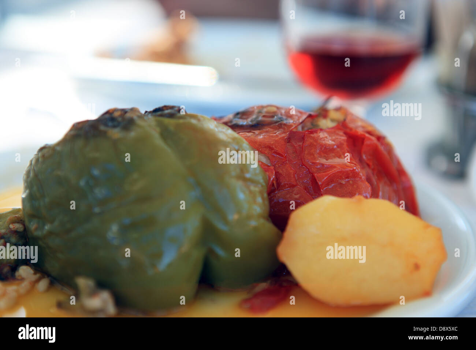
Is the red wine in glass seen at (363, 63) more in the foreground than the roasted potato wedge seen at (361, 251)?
no
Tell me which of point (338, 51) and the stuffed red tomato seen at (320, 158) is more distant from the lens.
Point (338, 51) is farther.
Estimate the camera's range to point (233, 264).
Roughly 24 cm from the viewpoint.
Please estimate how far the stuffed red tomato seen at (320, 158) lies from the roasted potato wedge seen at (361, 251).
Roughly 4 cm in a straight line.
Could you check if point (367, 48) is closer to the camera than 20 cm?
no
